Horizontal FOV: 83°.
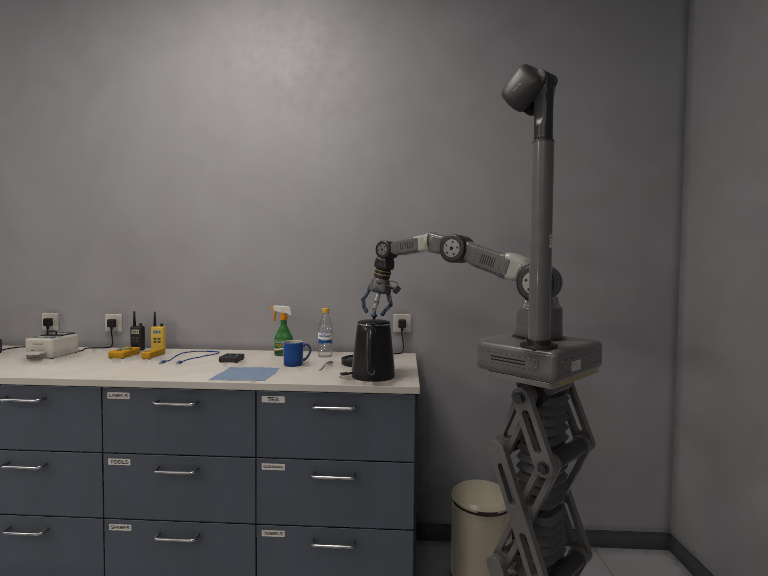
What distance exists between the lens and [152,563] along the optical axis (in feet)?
4.994

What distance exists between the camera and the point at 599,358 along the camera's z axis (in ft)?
3.850

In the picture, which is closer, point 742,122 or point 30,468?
point 30,468

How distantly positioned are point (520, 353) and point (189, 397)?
1114mm

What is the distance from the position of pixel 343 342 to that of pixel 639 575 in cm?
161.7

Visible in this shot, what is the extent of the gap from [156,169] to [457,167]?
143.1 centimetres

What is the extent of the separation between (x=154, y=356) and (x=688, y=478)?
7.810ft

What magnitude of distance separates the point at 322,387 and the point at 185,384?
1.550ft

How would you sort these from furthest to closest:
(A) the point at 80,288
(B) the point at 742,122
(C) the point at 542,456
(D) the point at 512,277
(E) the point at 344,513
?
(A) the point at 80,288 > (B) the point at 742,122 > (E) the point at 344,513 > (D) the point at 512,277 > (C) the point at 542,456

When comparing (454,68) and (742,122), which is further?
(454,68)

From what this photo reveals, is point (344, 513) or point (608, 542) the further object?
point (608, 542)

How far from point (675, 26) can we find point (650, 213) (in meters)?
0.834

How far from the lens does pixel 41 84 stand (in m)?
2.083

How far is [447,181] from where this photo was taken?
78.96 inches

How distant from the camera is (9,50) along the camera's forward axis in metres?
2.084

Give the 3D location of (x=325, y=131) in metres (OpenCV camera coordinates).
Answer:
(-0.274, -0.732, 2.024)

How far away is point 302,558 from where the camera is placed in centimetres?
149.5

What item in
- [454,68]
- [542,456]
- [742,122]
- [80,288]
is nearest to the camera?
[542,456]

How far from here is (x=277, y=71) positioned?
2.025 m

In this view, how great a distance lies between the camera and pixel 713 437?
1.743 metres

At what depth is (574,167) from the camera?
197.5 centimetres

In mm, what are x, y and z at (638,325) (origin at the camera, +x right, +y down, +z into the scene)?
(1169, 172, 1988)

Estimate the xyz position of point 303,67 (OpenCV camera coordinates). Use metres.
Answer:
(-0.376, -1.029, 2.018)
